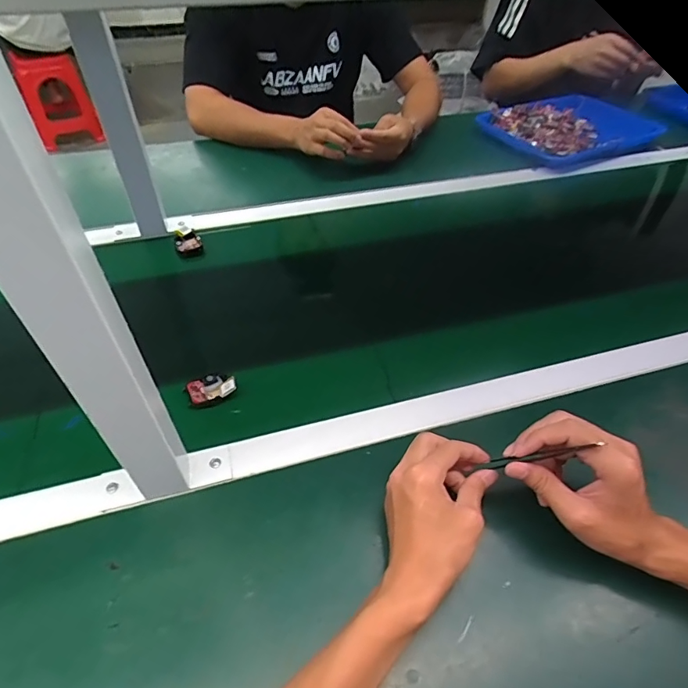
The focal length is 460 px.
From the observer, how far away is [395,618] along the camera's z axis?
319 millimetres

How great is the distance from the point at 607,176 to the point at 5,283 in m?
0.958

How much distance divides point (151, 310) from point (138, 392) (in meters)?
0.483

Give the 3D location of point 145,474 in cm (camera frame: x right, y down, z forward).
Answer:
(-17.0, 11.2, 39.5)

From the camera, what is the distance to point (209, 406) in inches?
19.55

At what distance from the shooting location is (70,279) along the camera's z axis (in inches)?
9.77

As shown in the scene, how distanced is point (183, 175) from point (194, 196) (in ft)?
0.226

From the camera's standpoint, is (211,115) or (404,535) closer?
(404,535)

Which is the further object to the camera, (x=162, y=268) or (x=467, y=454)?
(x=162, y=268)

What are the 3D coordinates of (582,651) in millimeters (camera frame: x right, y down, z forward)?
(186, 240, 358)

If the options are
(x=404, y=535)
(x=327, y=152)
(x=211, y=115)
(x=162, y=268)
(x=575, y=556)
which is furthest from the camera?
(x=211, y=115)

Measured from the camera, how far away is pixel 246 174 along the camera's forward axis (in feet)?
2.900

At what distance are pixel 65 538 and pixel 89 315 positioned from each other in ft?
0.815

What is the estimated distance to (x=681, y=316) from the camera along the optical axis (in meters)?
0.596

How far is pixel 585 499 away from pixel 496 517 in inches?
3.49

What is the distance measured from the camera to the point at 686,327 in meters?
0.591

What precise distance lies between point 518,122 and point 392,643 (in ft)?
3.287

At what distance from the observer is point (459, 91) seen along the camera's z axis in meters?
2.348

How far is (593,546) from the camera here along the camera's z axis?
36.8 cm

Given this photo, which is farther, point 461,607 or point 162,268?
point 162,268

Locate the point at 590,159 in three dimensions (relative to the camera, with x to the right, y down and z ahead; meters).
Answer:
(0.475, -0.356, 0.892)

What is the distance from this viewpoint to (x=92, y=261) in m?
0.280

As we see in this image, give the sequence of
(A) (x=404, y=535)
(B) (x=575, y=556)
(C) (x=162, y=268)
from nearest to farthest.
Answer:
(A) (x=404, y=535)
(B) (x=575, y=556)
(C) (x=162, y=268)
